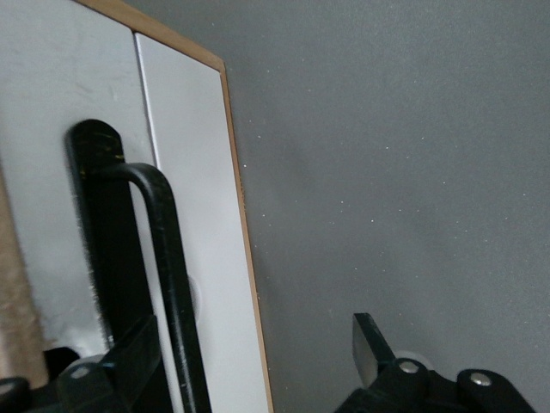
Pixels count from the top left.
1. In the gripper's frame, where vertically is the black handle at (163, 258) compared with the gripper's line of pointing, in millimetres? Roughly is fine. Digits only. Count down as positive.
-43
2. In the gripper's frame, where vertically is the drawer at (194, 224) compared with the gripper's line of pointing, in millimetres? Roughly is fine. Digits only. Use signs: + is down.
-48
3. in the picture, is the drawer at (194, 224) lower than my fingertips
no
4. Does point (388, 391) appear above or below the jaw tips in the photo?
below
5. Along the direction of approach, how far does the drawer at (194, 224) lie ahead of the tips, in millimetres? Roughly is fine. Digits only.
57
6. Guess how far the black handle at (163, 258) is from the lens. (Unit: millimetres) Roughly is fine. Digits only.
142
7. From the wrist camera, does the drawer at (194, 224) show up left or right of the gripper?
left
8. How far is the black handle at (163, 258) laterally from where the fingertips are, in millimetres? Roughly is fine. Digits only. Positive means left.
38
